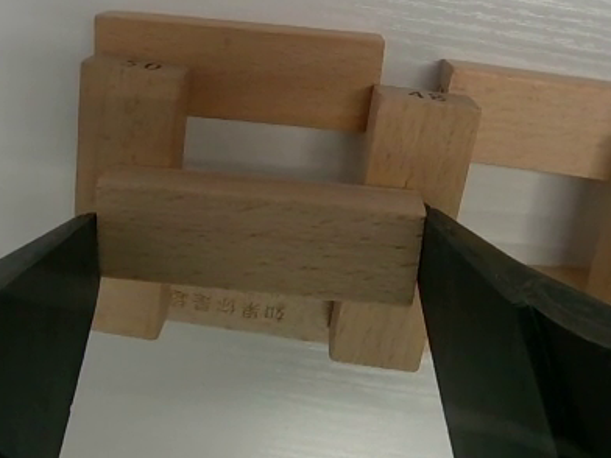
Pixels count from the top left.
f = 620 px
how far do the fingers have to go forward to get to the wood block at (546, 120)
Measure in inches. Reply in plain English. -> Along the tool axis, the wood block at (546, 120) sits beyond the tool tip by 1.0 inches.
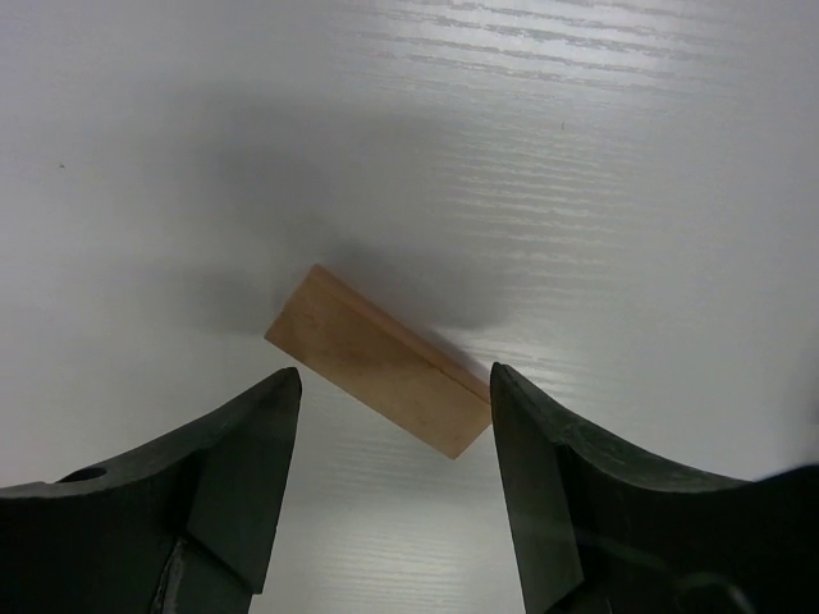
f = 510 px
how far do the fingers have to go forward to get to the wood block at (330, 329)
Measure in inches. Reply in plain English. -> Along the tool axis, the wood block sits beyond the tool tip by 0.5 inches.
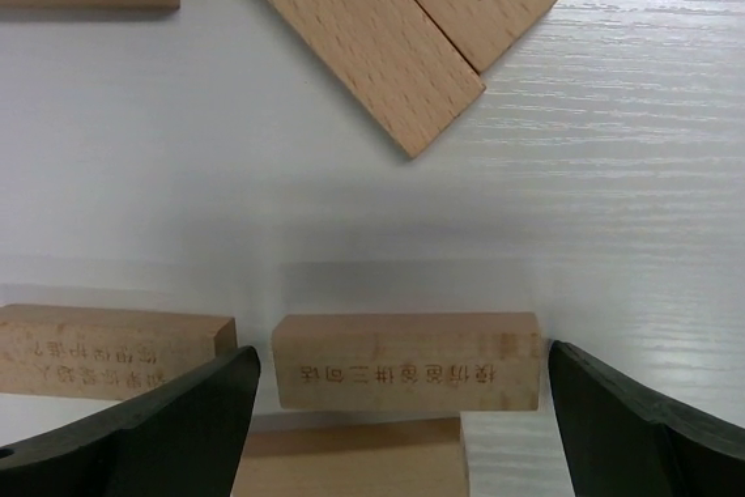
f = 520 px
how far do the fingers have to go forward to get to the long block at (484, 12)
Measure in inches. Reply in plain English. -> Along the tool axis, the long block at (484, 12) sits beyond the tool tip by 1.6 inches.
